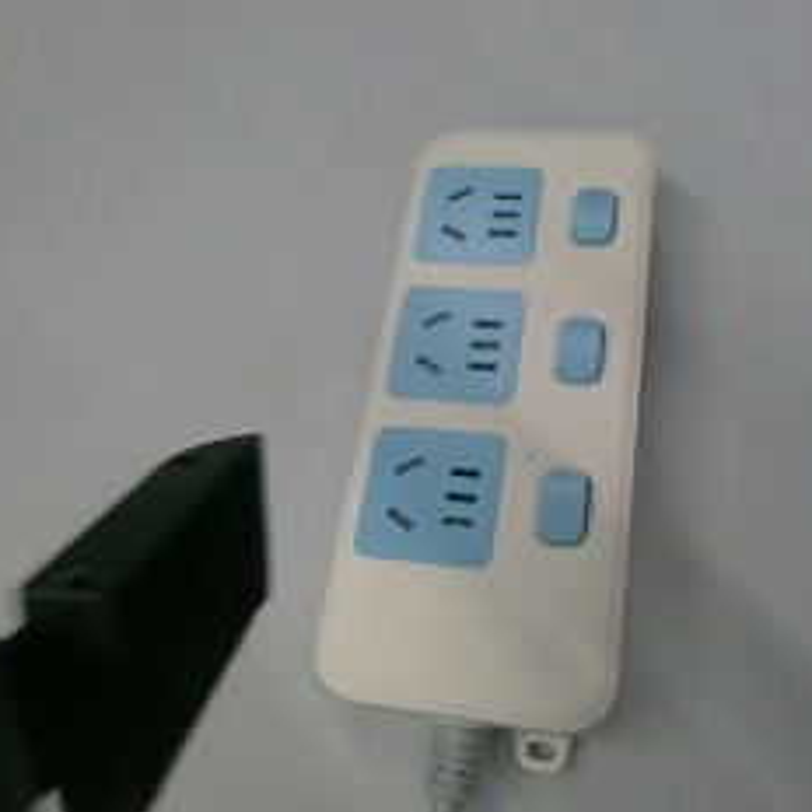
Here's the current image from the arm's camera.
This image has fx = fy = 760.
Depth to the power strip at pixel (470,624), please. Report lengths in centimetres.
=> Roughly 17.5 centimetres.
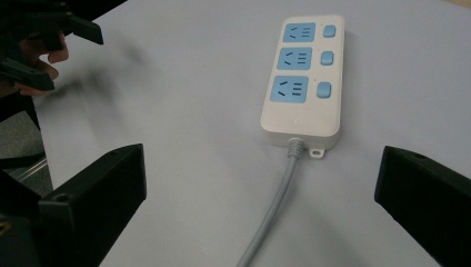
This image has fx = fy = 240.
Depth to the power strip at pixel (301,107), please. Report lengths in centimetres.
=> Roughly 22.4 centimetres.
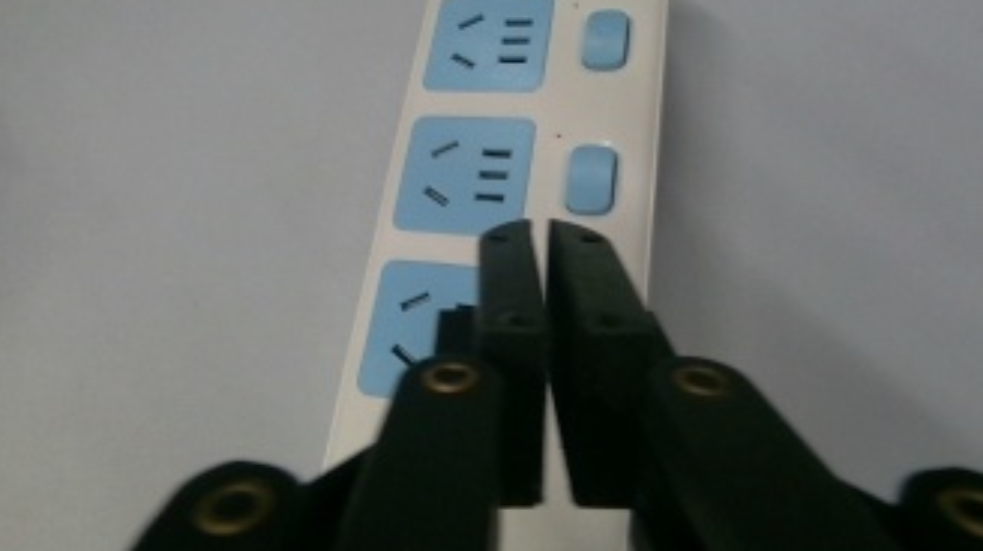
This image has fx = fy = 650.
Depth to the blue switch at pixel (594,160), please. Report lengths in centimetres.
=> Roughly 16.3 centimetres.
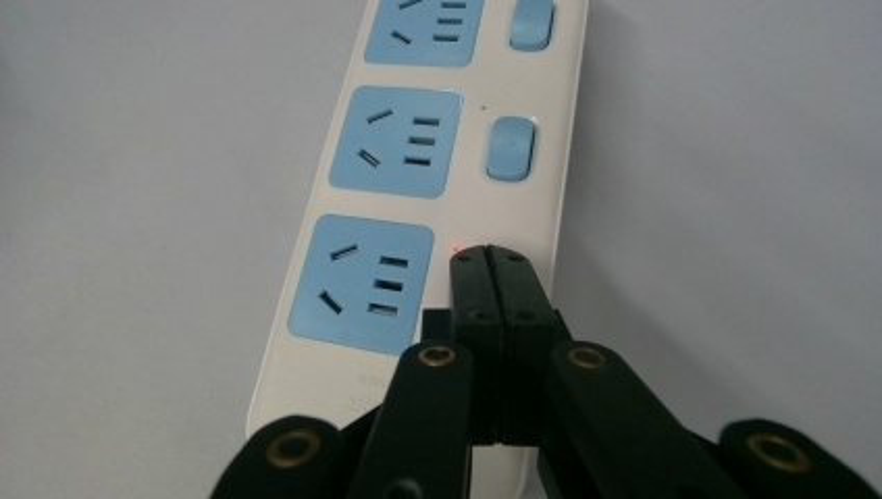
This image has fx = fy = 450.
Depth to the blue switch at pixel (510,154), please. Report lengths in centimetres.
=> Roughly 12.0 centimetres.
